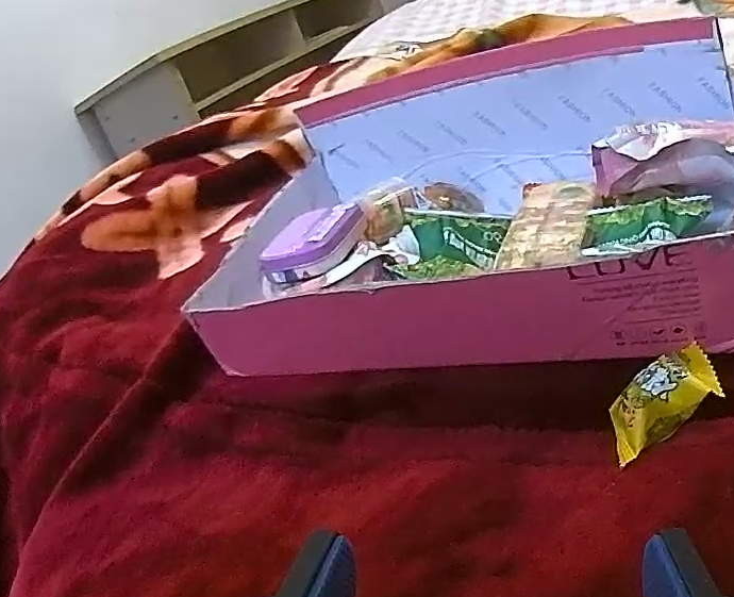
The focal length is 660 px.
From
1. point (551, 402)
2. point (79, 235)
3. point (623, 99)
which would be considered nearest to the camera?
point (551, 402)

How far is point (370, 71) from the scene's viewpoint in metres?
0.842

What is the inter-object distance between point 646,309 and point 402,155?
24.0cm

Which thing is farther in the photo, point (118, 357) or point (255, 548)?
point (118, 357)

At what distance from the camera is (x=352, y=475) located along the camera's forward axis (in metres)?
0.272

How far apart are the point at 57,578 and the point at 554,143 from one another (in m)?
0.361

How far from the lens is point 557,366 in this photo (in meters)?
0.259

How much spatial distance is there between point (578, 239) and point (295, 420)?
0.157 metres

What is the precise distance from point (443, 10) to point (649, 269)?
104.2 cm

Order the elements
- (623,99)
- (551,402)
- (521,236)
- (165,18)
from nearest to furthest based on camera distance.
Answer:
(551,402), (521,236), (623,99), (165,18)

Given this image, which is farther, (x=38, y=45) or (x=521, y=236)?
(x=38, y=45)

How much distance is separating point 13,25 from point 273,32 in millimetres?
789

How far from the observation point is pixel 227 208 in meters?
0.603

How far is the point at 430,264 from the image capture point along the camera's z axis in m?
0.304

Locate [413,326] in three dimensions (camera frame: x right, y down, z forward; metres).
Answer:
(0.019, 0.011, 0.272)

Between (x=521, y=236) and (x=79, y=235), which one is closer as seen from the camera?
(x=521, y=236)

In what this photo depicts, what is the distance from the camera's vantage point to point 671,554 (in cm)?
9.2

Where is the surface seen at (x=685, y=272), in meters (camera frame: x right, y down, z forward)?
(0.107, -0.011, 0.204)

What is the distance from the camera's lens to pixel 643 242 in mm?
245

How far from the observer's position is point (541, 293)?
23.3 cm

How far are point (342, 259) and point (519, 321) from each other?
0.117 m

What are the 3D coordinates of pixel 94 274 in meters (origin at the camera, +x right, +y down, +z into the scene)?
(-0.231, -0.025, 0.518)

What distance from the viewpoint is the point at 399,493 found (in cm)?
24.6
